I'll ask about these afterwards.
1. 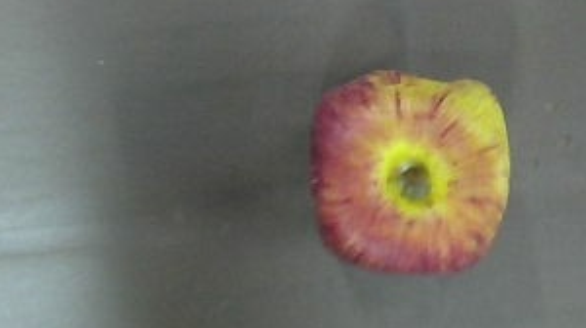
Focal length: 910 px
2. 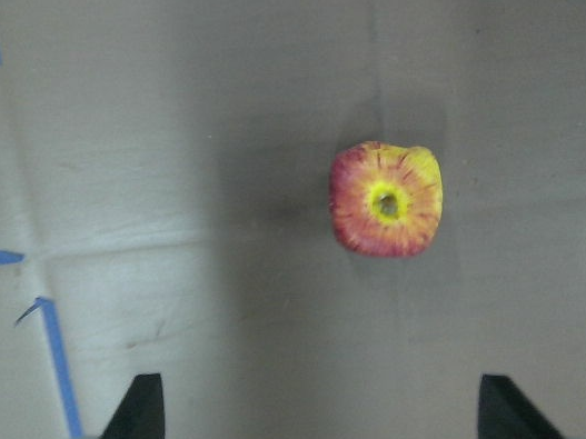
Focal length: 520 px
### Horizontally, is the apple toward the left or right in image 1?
right

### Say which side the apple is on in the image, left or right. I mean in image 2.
right

